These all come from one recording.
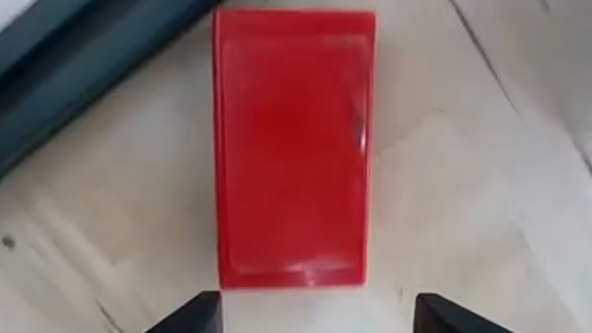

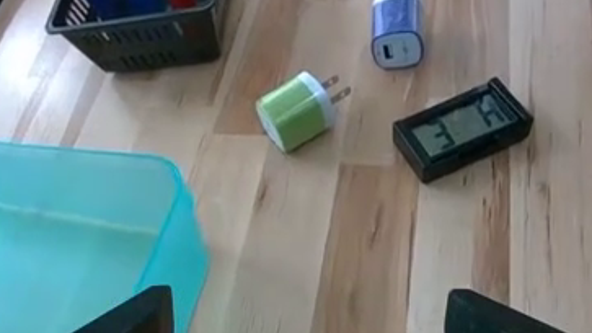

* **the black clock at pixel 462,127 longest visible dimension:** 0.07 m
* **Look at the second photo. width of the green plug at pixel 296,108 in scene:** 0.04 m
